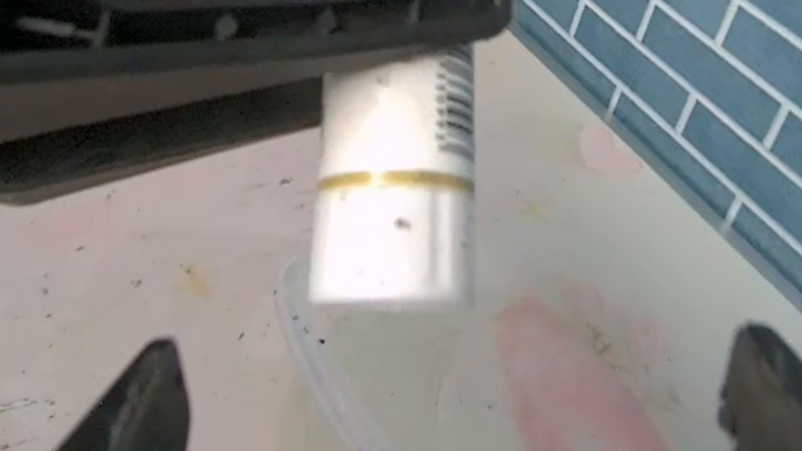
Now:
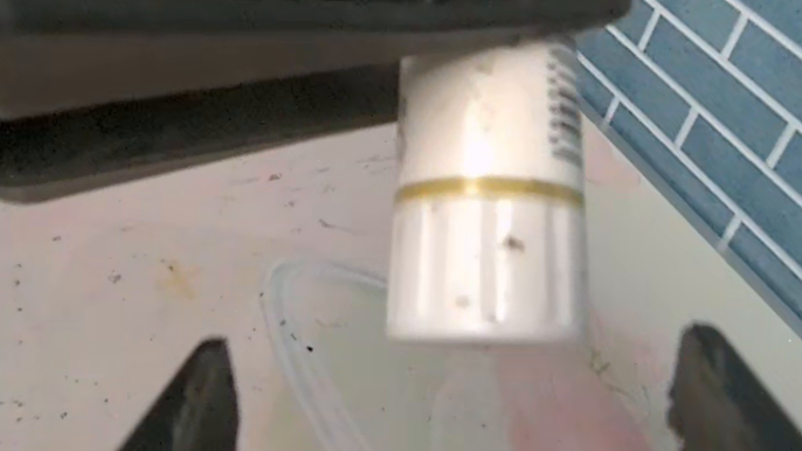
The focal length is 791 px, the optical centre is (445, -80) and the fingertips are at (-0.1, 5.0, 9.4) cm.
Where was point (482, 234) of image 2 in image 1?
[380, 216]
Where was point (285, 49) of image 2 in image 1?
[206, 78]
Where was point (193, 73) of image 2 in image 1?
[133, 100]
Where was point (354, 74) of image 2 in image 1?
[282, 89]
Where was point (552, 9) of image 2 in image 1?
[434, 30]
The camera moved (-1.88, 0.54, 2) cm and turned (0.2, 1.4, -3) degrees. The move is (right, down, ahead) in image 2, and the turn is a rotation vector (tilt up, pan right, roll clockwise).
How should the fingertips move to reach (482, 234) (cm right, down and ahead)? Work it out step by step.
Match in image 1: (380, 216)
Lens distortion: small
Without the rotation = (380, 216) rotated by (-0.2, -1.4, 3) degrees = (345, 216)
Parallax in x = 345 − 482 = -137 px
Pixels from centre = 345 − 445 = -100 px
Depth = (focal length × move right − pixels from centre × move ahead) / parallax = (791 × (-1.88) − (-100) × 2) / (-137) = (-1487.08 − (-200)) / (-137) = -1287.08 / (-137) = 9.4 cm
Right of the camera ≈ 0.4 cm
Down from the camera ≈ 3.5 cm
Offset = (right, down, depth) − fingertips = (0.4, 3.5, 9.4) − (-0.1, 5.0, 9.4) = (0.5, -1.5, 0.0) cm
Would the fingertips close on that exact spot? maybe
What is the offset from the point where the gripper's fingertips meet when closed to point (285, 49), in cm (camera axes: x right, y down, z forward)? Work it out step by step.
Match in image 1: (206, 78)
Lens distortion: small
Without the rotation = (206, 78) rotated by (-0.2, -1.4, 3) degrees = (176, 69)
Parallax in x = 176 − 285 = -109 px
Pixels from centre = 176 − 445 = -269 px
Depth = (focal length × move right − pixels from centre × move ahead) / parallax = (791 × (-1.88) − (-269) × 2) / (-109) = (-1487.08 − (-538)) / (-109) = -949.08 / (-109) = 8.7 cm
Right of the camera = (x − centre x) × depth / focal length = (285 − 445) × 8.7 / 791 = -1.8 cm
Down from the camera = (y − centre y) × depth / focal length = (49 − (-80)) × 8.7 / 791 = 1.4 cm
Offset = (right, down, depth) − fingertips = (-1.8, 1.4, 8.7) − (-0.1, 5.0, 9.4) = (-1.7, -3.6, -0.7) cm
Would the fingertips close on that exact spot? no
